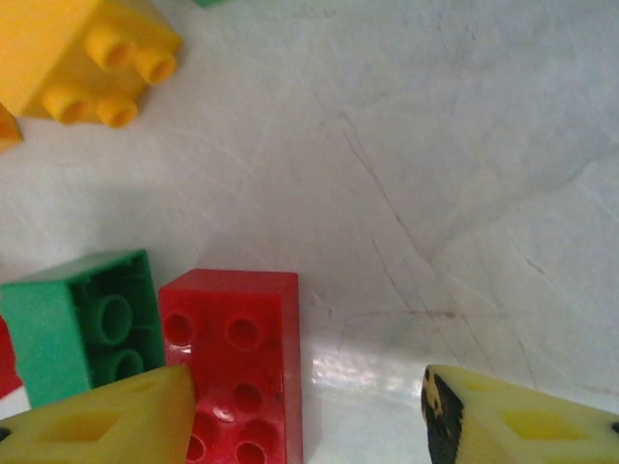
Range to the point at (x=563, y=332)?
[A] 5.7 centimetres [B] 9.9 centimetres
[B] 9.9 centimetres
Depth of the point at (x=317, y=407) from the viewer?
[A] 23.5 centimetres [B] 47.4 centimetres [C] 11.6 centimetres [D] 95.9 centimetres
[C] 11.6 centimetres
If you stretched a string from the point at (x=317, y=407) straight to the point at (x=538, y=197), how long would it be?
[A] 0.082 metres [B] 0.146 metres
[A] 0.082 metres
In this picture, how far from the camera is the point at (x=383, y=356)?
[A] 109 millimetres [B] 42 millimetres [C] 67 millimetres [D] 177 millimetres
[A] 109 millimetres
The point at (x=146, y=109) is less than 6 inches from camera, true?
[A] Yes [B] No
[A] Yes
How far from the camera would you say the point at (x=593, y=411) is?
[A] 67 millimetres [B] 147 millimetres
[A] 67 millimetres
